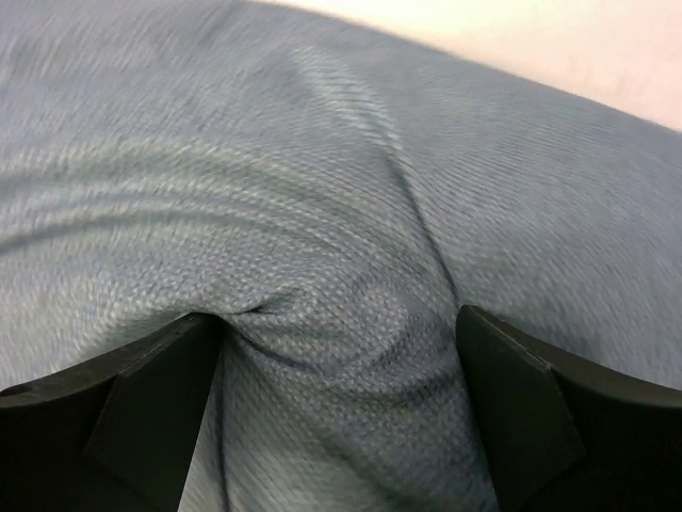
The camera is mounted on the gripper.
What depth does the camera see the pillowcase at pixel <352, 331> at? A rough figure will do. Tell me briefly.
Answer:
Roughly 13 centimeters from the viewpoint.
Out of point <453, 161> and point <580, 496>, which one is the farther away? Answer in a sentence.
Answer:
Point <453, 161> is the farther one.
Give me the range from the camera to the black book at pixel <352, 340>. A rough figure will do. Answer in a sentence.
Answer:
I can't tell, because I don't see any black book.
